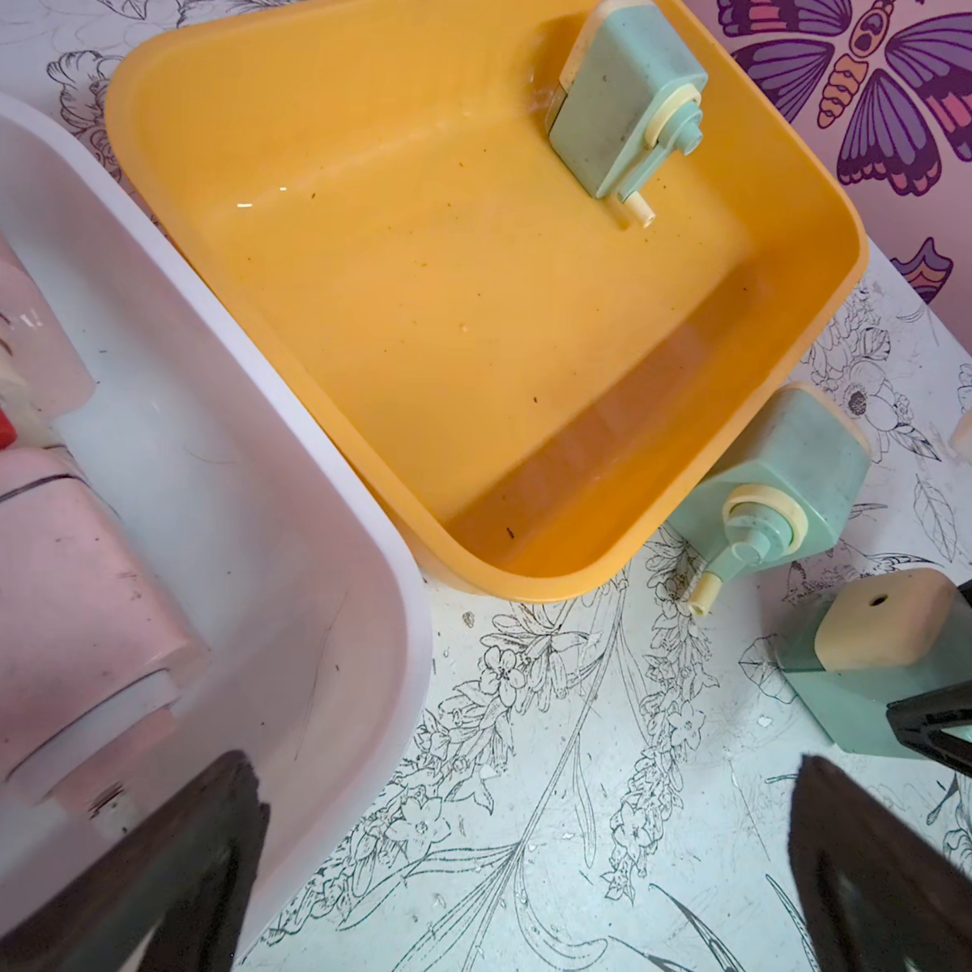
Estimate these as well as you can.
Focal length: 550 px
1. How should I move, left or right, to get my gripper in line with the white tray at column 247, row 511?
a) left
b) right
a) left
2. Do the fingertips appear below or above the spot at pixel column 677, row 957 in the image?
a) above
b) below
a) above
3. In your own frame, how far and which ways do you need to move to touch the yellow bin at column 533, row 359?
right 4 mm; up 8 mm; forward 225 mm
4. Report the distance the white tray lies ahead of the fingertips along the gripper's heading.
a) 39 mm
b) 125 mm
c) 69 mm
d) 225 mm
b) 125 mm
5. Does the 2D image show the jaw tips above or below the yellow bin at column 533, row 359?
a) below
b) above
a) below
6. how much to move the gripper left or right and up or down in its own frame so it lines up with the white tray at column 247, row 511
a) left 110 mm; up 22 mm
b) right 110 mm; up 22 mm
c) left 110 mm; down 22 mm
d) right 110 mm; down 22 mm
c) left 110 mm; down 22 mm
